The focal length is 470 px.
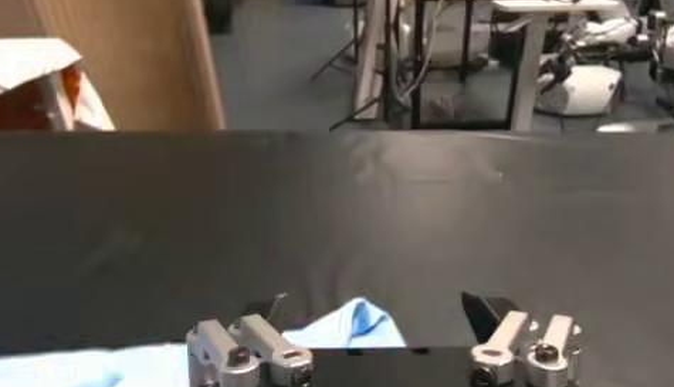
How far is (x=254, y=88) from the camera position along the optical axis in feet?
10.916

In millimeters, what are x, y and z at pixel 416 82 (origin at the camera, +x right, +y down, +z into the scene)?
(366, -508, 2132)

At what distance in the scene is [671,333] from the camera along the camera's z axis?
0.298 metres

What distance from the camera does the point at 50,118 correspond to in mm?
1192

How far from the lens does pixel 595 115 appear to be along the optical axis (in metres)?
2.563

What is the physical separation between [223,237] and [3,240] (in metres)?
0.200

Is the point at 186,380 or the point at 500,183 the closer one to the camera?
the point at 186,380

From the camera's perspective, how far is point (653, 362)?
0.280 meters

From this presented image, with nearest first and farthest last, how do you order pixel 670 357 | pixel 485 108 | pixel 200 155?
pixel 670 357 < pixel 200 155 < pixel 485 108

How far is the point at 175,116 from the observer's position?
6.666 feet

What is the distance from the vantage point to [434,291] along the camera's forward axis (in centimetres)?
34.4

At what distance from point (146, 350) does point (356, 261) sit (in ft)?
0.537

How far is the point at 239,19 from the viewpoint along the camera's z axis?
5296 millimetres

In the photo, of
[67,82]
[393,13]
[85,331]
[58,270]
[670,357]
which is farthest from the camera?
[393,13]

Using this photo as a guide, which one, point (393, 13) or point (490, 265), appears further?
point (393, 13)

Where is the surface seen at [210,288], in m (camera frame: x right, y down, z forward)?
(-0.096, 0.072, 0.359)

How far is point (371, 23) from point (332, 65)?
135.6cm

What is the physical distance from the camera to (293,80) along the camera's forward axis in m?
3.433

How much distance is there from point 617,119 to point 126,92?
2485 millimetres

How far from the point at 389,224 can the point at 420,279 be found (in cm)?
7.5

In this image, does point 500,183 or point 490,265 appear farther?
point 500,183

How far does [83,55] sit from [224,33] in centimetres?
322.2

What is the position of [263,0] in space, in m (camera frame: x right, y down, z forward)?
(-0.990, -2.597, 6.303)
